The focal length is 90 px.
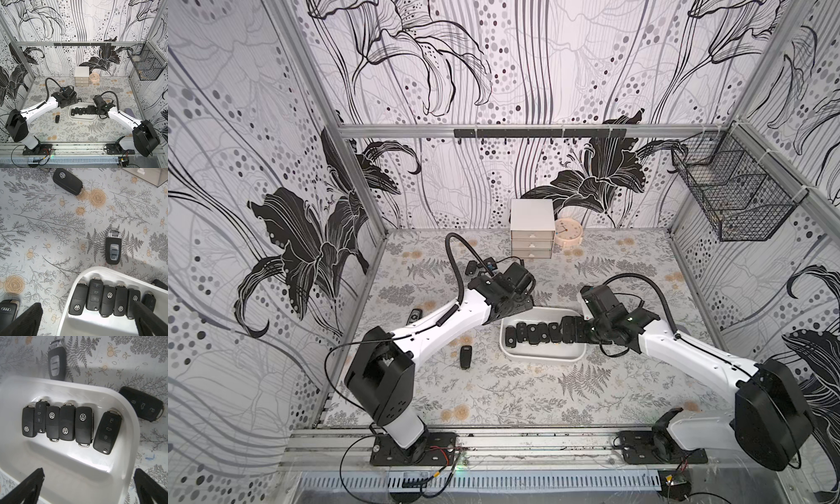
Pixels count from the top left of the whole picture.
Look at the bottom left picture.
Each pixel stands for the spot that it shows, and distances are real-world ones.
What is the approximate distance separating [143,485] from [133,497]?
108 millimetres

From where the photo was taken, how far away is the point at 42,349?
0.223 metres

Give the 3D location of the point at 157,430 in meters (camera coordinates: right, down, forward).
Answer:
(0.114, 0.016, 0.140)

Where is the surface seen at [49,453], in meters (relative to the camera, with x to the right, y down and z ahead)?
(-0.076, 0.071, 0.216)

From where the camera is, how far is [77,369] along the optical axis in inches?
7.49

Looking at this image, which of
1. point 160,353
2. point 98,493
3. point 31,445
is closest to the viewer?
point 160,353

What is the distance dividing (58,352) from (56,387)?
0.291ft

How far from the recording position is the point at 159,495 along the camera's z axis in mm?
61

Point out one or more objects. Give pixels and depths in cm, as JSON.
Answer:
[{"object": "box", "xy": [3, 397], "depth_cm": 18.6}]

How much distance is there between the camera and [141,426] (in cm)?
14.9

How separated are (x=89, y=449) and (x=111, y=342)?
185 mm

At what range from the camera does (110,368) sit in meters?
0.165

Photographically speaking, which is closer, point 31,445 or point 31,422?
point 31,422

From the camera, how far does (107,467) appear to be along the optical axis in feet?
0.556

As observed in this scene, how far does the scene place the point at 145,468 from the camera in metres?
0.147

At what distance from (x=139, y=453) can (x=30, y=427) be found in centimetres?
22.4

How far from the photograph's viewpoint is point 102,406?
0.558ft

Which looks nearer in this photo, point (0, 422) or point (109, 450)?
point (109, 450)
